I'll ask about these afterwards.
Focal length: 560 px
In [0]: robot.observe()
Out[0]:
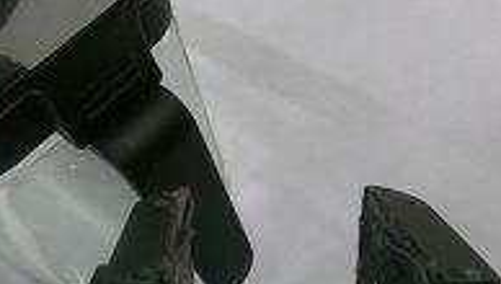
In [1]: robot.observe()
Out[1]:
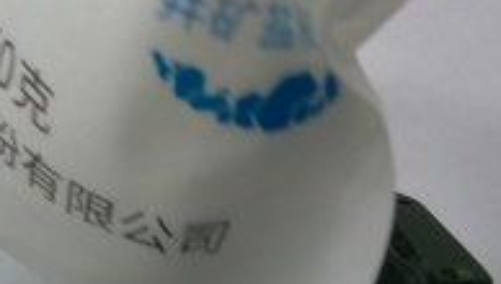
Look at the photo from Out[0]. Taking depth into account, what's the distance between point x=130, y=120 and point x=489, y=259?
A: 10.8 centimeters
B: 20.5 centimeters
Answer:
A
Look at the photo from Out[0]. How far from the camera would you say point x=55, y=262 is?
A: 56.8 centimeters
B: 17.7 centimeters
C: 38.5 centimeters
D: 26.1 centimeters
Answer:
B
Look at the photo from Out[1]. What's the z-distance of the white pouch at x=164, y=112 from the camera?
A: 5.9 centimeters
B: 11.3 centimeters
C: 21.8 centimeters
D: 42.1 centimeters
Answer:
A
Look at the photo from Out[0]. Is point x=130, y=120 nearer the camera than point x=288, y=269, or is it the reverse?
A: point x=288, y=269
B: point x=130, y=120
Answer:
B
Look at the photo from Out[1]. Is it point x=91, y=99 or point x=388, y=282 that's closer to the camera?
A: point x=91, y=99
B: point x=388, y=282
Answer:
A
